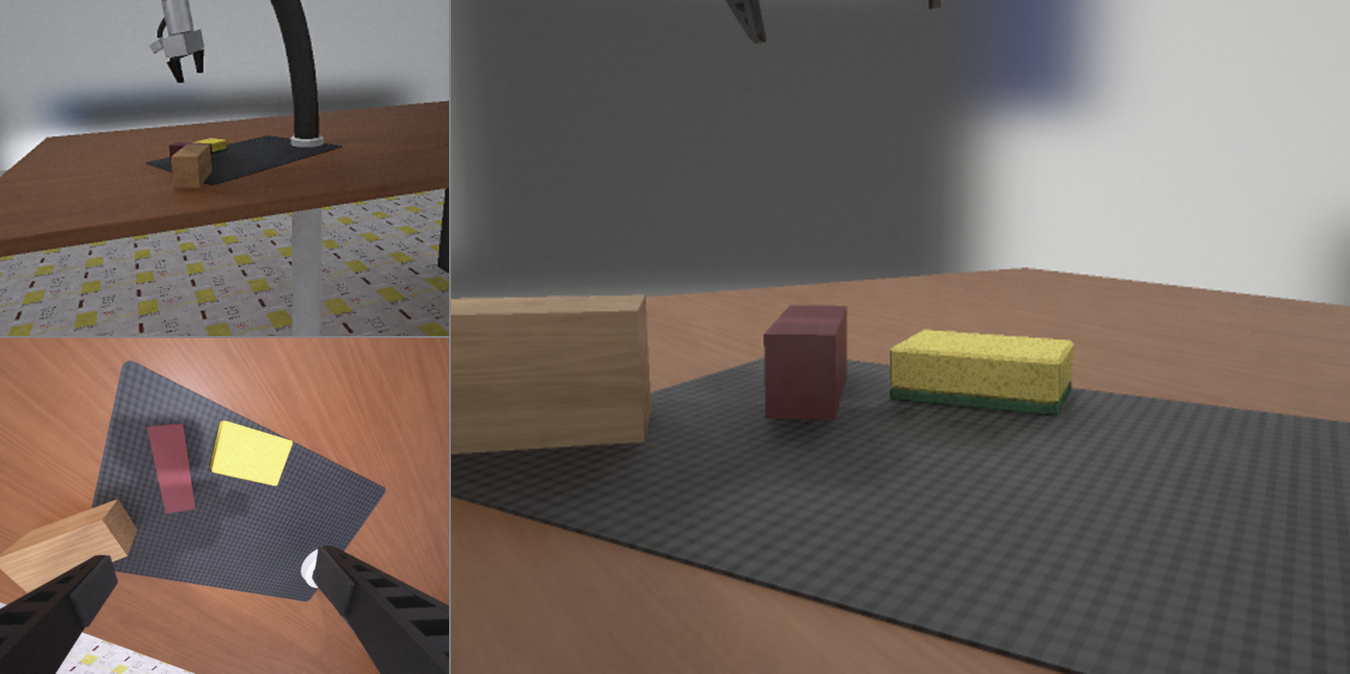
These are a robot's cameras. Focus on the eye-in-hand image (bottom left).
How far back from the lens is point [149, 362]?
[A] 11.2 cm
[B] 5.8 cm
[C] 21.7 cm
C
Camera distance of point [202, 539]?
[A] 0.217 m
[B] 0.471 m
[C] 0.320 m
C
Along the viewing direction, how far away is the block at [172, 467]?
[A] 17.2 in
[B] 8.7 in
B
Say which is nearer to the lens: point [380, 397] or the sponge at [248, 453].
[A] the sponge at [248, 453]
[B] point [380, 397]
A
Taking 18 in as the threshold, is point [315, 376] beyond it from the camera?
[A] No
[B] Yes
A
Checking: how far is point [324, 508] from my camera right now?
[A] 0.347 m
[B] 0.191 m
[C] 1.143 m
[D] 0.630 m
A
